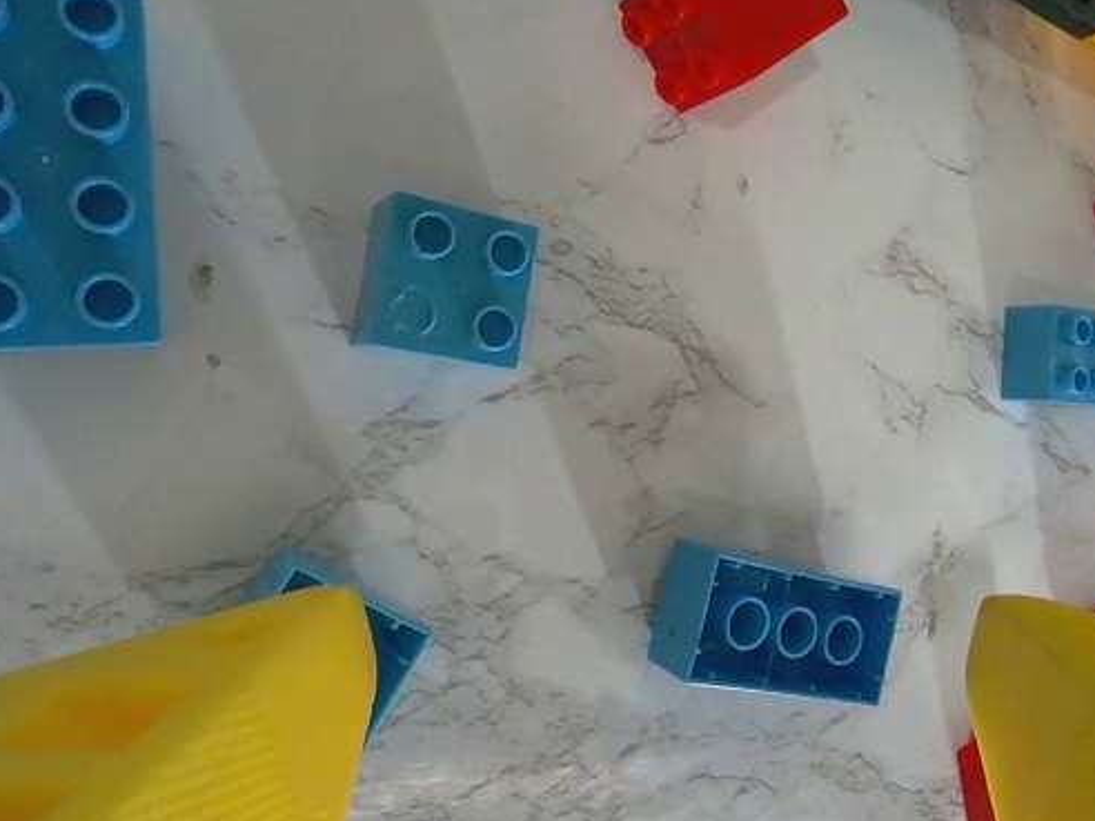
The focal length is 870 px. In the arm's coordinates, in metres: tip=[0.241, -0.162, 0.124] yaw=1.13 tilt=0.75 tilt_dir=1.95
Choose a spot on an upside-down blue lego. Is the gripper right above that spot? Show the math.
Upside-down blue lego: at (775, 617)
Spot straight below the gripper: (398, 501)
Gap right in the image ≈ 0.089 m
Gap up in the image ≈ -0.033 m
Image right, in the arm's axes = (cos(yaw), sin(yaw)) = (cos(1.13), sin(1.13)) = (0.427, 0.904)
Image up, in the arm's axes = (-sin(yaw), cos(yaw)) = (-0.904, 0.427)
Move = gap right × image right + gap up × image up = 0.089 × (0.427, 0.904) + (-0.033) × (-0.904, 0.427) = (0.068, 0.066) m
Goal = tip + move = (0.241, -0.162) + (0.068, 0.066) = (0.309, -0.096) m
Distance to move = √(0.068² + 0.066²) = 0.095 m
Lined up (within 0.02 m)? 0.095 ≥ 0.02, so no
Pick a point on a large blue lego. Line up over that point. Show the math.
Large blue lego: at (43, 161)
Spot straight below the gripper: (398, 501)
Gap right in the image ≈ -0.064 m
Gap up in the image ≈ 0.063 m
Image right, in the arm's axes = (cos(yaw), sin(yaw)) = (cos(1.13), sin(1.13)) = (0.427, 0.904)
Image up, in the arm's axes = (-sin(yaw), cos(yaw)) = (-0.904, 0.427)
Move = gap right × image right + gap up × image up = -0.064 × (0.427, 0.904) + 0.063 × (-0.904, 0.427) = (-0.084, -0.031) m
Goal = tip + move = (0.241, -0.162) + (-0.084, -0.031) = (0.157, -0.193) m
Distance to move = √((-0.084)² + (-0.031)²) = 0.090 m
Lined up before the move (within 0.02 m)? 0.090 ≥ 0.02, so no
